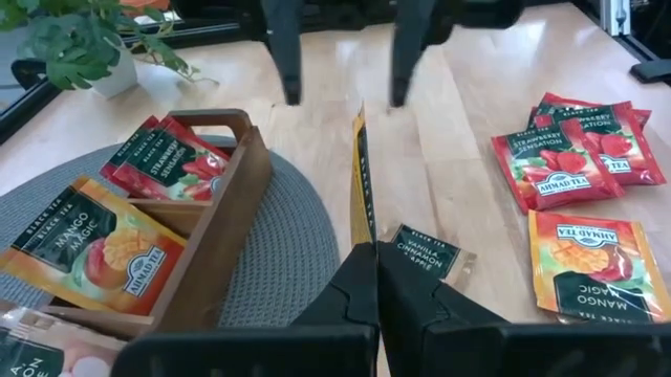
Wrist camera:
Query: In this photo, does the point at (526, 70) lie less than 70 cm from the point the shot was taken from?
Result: Yes
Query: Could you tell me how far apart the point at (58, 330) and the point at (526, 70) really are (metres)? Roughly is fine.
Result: 0.44 m
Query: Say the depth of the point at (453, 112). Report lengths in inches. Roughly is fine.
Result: 13 in
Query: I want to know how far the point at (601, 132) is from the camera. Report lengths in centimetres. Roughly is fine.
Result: 25 cm
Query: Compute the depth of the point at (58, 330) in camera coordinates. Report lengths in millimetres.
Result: 171 mm
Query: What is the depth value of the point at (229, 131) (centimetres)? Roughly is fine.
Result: 27 cm
